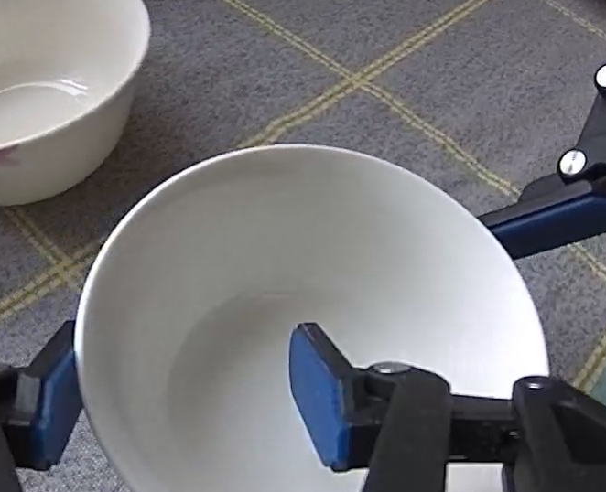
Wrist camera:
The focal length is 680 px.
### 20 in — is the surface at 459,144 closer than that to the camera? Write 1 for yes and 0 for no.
1

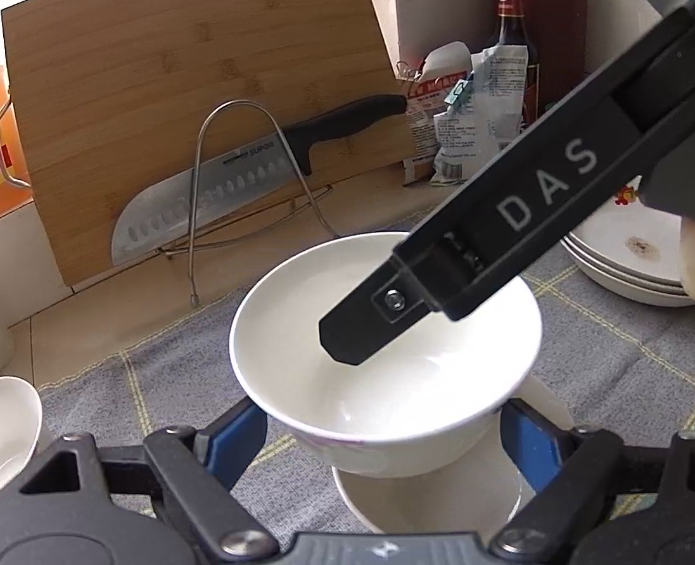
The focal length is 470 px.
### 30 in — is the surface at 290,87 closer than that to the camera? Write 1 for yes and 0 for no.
1

